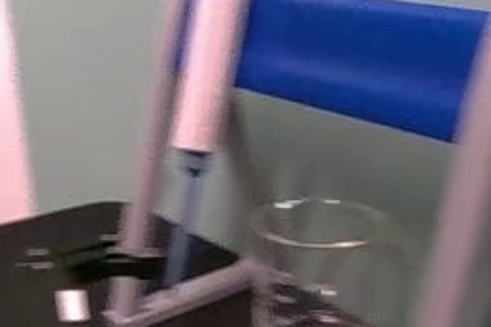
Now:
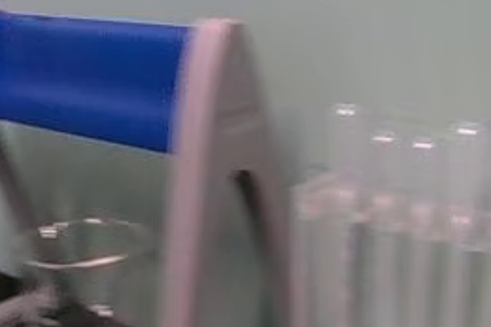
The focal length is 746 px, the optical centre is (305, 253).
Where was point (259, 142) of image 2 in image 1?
out of view
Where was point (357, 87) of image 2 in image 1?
out of view
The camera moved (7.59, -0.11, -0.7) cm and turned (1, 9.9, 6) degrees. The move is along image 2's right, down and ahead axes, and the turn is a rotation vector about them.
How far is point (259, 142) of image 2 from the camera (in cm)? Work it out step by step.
Same point in image 1: out of view, so can't triangulate
Depth: about 41.9 cm
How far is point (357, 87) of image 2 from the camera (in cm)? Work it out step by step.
Same point in image 1: out of view, so can't triangulate
Depth: about 44.5 cm
